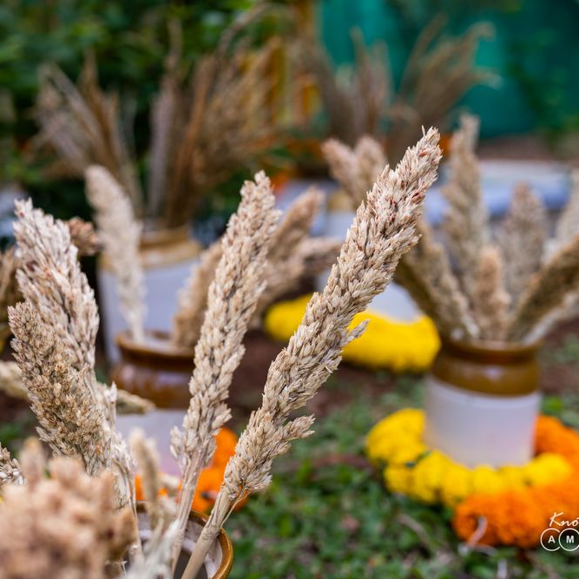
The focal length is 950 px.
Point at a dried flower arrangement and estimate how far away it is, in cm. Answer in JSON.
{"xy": [180, 126], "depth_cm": 161.1}
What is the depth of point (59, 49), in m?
1.740
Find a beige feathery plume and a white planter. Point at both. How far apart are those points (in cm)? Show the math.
Beige feathery plume: at (223, 333), depth ~ 81.4 cm
White planter: at (159, 283), depth ~ 163.3 cm
Offset across the image ~ 11.2 cm
Depth offset = 163.3 - 81.4 = 81.9 cm
Distance = sqrt(offset across the image**2 + depth offset**2) = sqrt(11.2**2 + 81.9**2) = 82.7 cm
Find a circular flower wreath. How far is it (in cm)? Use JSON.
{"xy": [491, 487], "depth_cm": 123.7}
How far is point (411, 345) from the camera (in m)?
1.865
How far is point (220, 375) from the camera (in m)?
0.813
